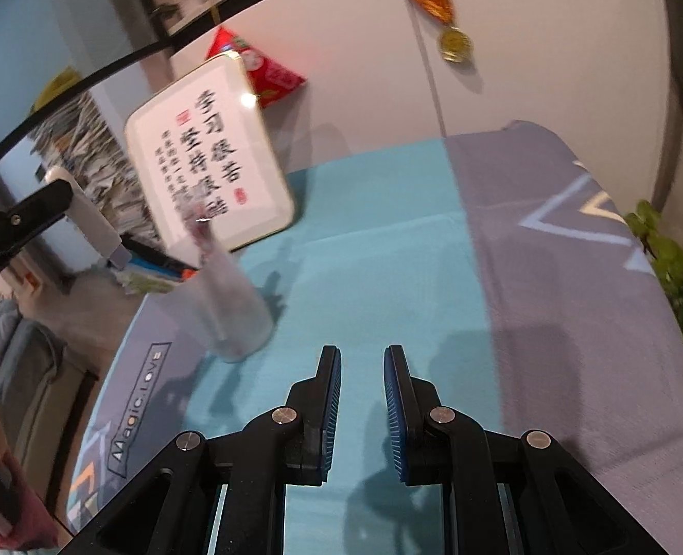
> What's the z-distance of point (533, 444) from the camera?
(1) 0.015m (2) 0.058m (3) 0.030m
(2)
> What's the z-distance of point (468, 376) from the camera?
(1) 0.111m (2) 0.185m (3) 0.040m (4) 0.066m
(2)
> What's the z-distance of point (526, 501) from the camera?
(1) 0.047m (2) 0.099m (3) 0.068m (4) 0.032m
(1)
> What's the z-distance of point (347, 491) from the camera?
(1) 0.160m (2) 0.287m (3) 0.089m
(1)
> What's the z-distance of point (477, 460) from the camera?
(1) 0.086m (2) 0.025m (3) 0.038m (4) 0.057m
(4)
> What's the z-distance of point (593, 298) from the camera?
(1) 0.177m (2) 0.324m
(1)
